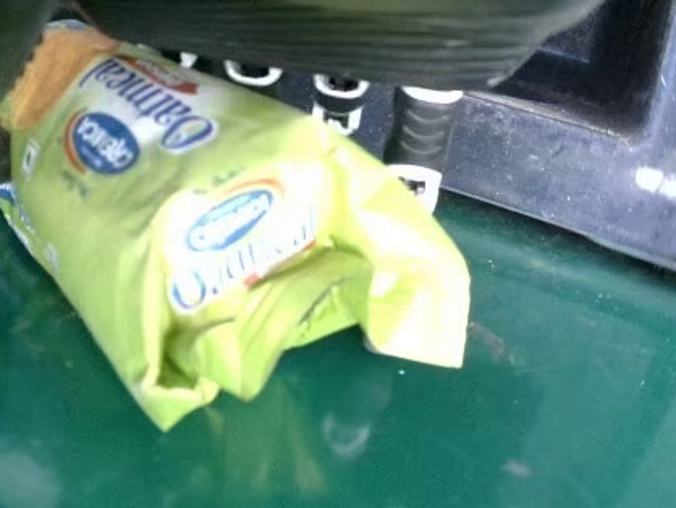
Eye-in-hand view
Q: Could you estimate how far the surface at (x=675, y=152) is from the camera? No need to be exact.
A: Approximately 8 inches.
Q: Could you estimate how far the surface at (x=494, y=203) is from the camera? No need to be exact.
A: Approximately 9 inches.
Q: Could you estimate how far the surface at (x=532, y=97) is from the camera? No need to be exact.
A: Approximately 9 inches.
